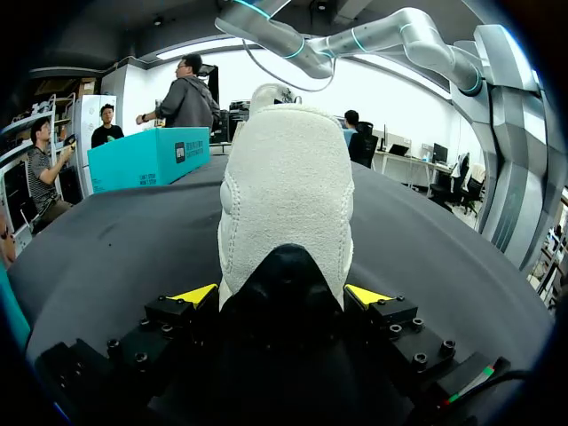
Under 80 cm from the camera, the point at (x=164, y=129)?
Yep
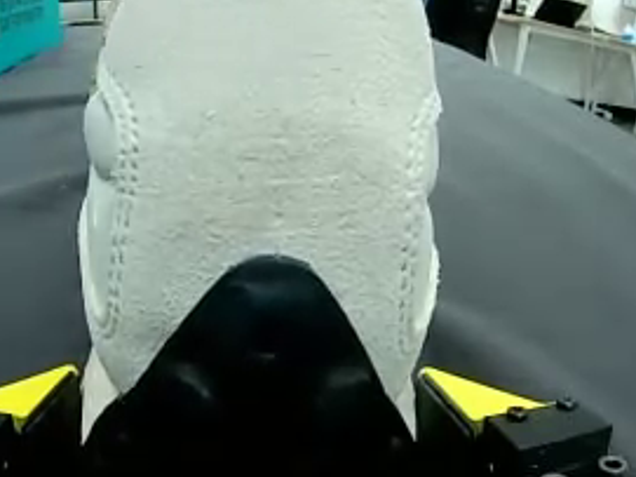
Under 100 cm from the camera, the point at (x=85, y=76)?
Yep
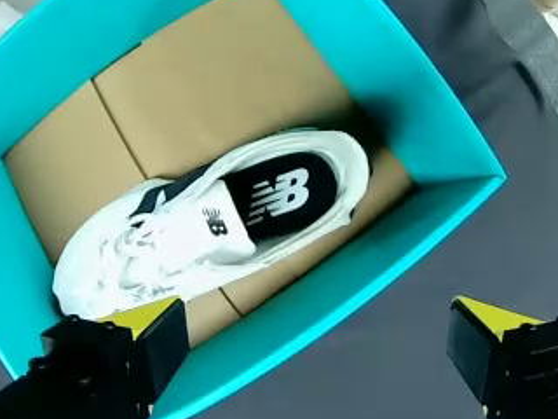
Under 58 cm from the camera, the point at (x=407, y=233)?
Yep
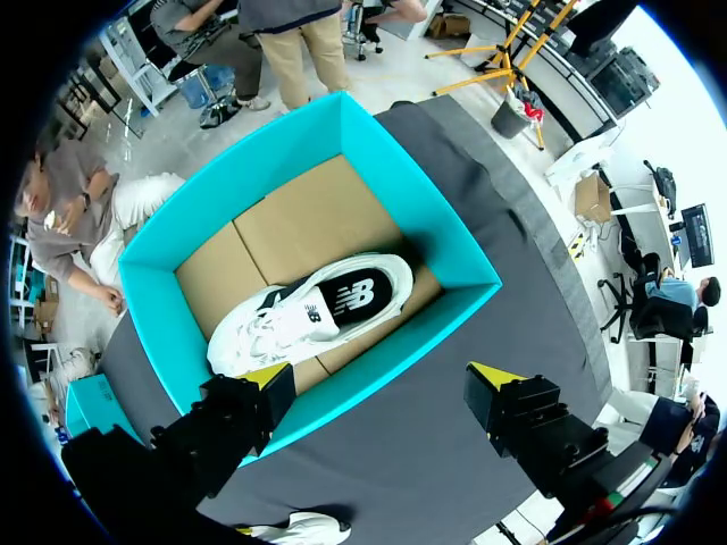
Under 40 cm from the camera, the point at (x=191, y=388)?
Yep
